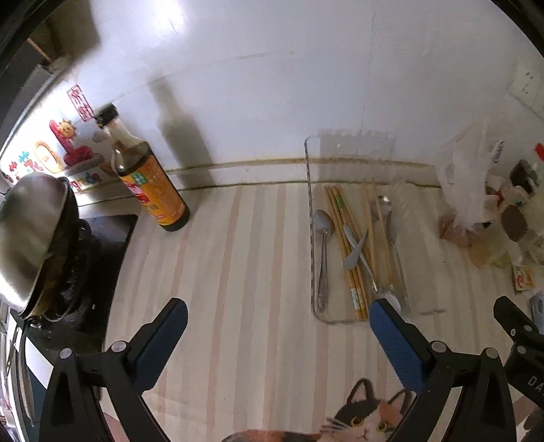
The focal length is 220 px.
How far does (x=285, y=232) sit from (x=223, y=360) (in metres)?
0.209

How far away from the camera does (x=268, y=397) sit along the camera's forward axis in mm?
215

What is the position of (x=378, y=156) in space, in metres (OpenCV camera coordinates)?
(0.181, -0.113, 0.339)

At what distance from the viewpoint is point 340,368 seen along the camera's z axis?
0.225 meters

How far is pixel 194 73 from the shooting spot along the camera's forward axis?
0.783ft

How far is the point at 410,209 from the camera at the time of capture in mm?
335

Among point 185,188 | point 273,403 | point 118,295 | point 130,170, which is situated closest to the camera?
point 273,403

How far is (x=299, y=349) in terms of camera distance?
0.246 m

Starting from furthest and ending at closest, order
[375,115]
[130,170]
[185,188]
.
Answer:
[185,188] > [375,115] > [130,170]

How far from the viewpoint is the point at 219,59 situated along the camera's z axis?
224mm

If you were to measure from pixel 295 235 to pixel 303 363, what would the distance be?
0.614ft

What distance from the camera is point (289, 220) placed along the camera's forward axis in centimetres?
35.4

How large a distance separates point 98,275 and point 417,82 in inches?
25.00

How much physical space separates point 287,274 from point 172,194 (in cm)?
21.6

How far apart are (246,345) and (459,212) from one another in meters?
0.382

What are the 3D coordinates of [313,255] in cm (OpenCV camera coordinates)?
(6.1, 4.9, 31.6)

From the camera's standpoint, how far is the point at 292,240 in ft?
1.095

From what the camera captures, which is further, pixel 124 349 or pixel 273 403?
pixel 273 403

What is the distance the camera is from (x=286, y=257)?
0.320 meters

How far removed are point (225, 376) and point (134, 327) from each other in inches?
6.75

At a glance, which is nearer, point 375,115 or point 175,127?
point 375,115

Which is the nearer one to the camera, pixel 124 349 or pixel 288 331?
pixel 124 349

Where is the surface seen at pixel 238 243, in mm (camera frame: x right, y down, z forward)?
(-52, 35, 342)
